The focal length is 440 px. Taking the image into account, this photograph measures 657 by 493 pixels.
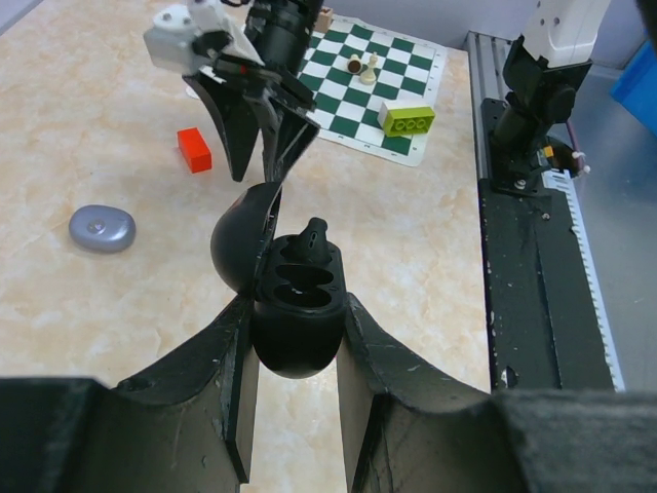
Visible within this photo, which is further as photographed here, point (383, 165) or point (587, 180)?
point (587, 180)

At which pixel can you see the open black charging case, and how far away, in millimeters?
[297, 308], 107 millimeters

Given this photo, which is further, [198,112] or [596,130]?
[596,130]

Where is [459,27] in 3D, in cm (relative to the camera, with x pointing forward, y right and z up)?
(83.6, 24.1, 40.6)

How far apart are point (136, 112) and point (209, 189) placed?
16.7 cm

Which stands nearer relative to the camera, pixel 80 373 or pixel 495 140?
pixel 80 373

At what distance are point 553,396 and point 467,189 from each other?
57.6 centimetres

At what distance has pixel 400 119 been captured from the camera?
601 millimetres

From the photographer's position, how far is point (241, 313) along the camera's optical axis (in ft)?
0.378

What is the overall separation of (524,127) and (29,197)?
59.7cm

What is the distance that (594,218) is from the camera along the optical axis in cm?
58.6

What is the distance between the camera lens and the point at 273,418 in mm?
372

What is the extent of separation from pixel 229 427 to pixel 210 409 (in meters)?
0.018

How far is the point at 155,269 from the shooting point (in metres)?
0.432

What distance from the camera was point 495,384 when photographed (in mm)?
429

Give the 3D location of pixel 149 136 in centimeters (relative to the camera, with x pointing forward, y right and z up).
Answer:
(53.9, -22.5, 13.8)

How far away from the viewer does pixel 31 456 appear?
0.097ft

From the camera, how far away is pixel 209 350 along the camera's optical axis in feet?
0.296
